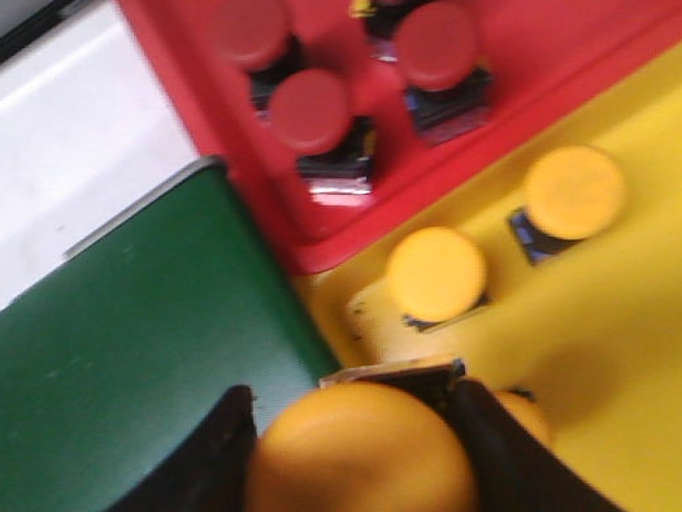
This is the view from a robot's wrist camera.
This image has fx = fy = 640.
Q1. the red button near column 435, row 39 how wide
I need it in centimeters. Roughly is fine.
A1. 3 centimeters

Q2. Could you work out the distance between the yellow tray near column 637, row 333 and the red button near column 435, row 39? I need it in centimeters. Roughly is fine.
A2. 17 centimeters

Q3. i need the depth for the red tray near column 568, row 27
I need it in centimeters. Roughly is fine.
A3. 34 centimeters

